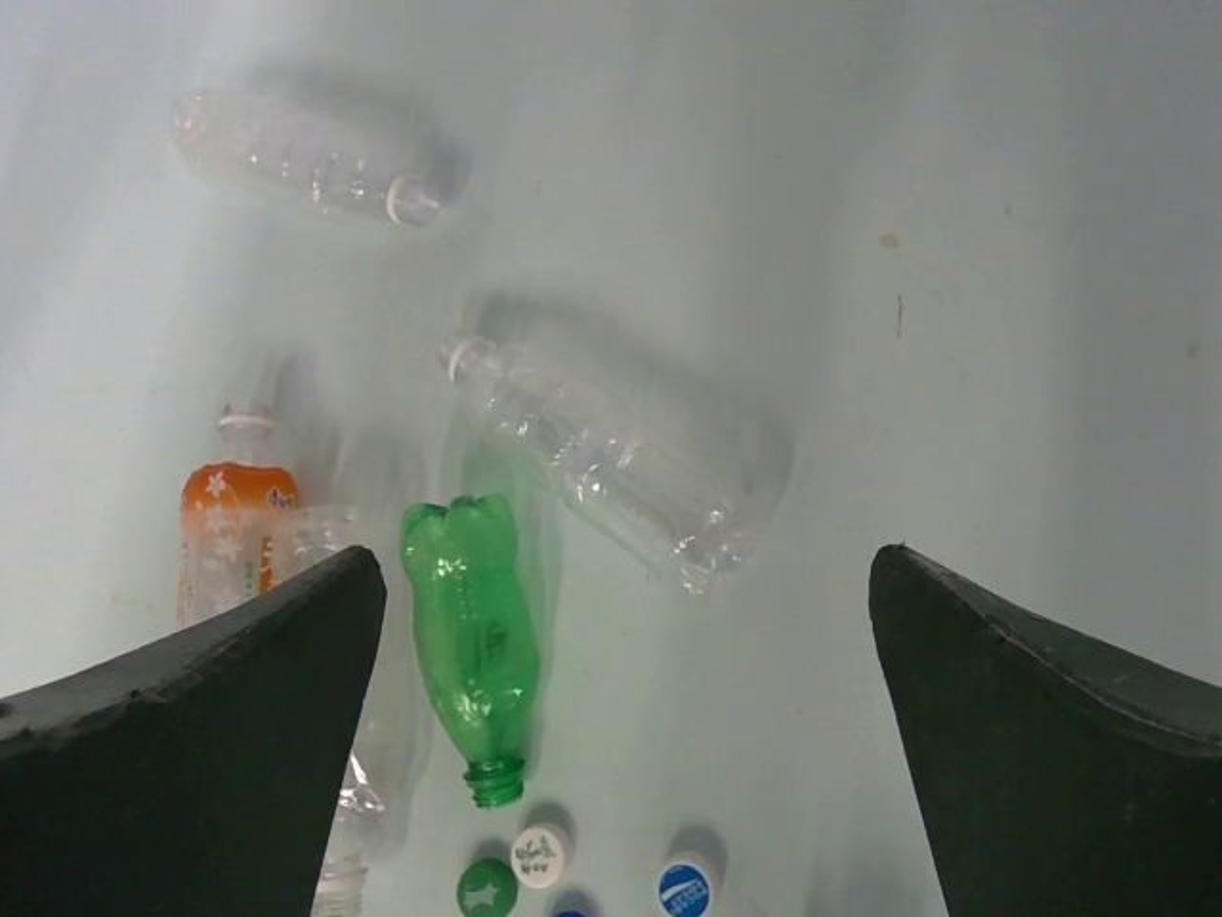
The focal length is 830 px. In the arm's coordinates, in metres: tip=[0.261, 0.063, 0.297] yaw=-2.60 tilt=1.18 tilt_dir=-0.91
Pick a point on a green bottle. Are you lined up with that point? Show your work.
Green bottle: pixel (474, 625)
Going straight down, the gripper lands at: (783, 645)
Error right in the image ≈ -0.148 m
Error up in the image ≈ 0.010 m
Image right, in the arm's axes = (cos(yaw), sin(yaw)) = (cos(-2.60), sin(-2.60)) = (-0.857, -0.516)
Image up, in the arm's axes = (-sin(yaw), cos(yaw)) = (0.516, -0.857)
Move = error right × image right + error up × image up = -0.148 × (-0.857, -0.516) + 0.010 × (0.516, -0.857) = (0.132, 0.068) m
New position = tip + move = (0.261, 0.063) + (0.132, 0.068) = (0.393, 0.131) m
Length of the move = √(0.132² + 0.068²) = 0.148 m
Lined up (within 0.02 m)? 0.148 ≥ 0.02, so no
